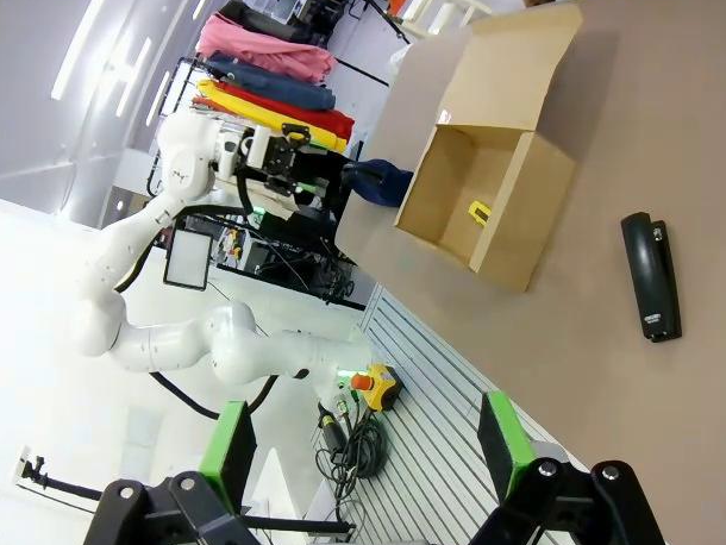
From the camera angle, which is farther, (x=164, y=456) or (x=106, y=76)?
(x=106, y=76)

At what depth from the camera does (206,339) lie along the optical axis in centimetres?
91.8

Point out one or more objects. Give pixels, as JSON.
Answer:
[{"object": "box", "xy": [489, 189]}]

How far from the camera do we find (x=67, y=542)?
995mm

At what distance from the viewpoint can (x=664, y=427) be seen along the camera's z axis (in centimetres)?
30.6

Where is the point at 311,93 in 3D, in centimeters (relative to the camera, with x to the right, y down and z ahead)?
(-24.7, -86.4, 194.7)

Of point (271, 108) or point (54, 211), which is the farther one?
point (54, 211)

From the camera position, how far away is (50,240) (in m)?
1.526

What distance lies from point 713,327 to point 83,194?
17.641ft

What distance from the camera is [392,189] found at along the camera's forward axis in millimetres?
844

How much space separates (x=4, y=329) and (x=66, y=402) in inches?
16.19

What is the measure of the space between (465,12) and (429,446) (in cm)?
267.5

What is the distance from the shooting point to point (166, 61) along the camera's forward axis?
5.687m

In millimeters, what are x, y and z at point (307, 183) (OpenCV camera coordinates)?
(-272, -438, 2088)

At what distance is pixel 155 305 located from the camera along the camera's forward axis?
1.130 m

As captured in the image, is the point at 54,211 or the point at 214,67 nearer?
the point at 214,67

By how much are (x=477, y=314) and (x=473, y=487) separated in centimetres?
31.4

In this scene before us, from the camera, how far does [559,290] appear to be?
0.470 m
